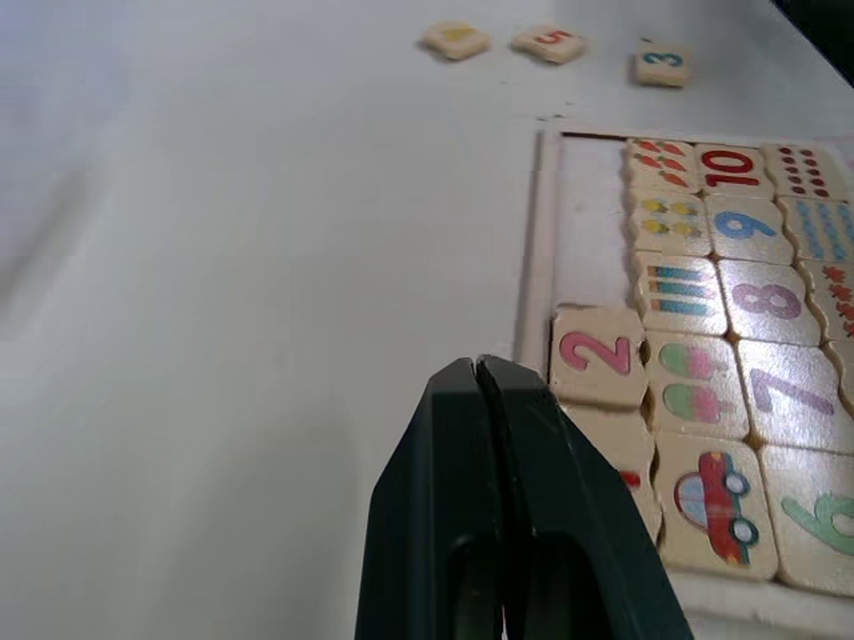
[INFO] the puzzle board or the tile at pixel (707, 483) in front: the tile
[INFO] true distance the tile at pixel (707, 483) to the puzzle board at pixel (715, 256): 9.0 cm
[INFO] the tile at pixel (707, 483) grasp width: 2.6 cm
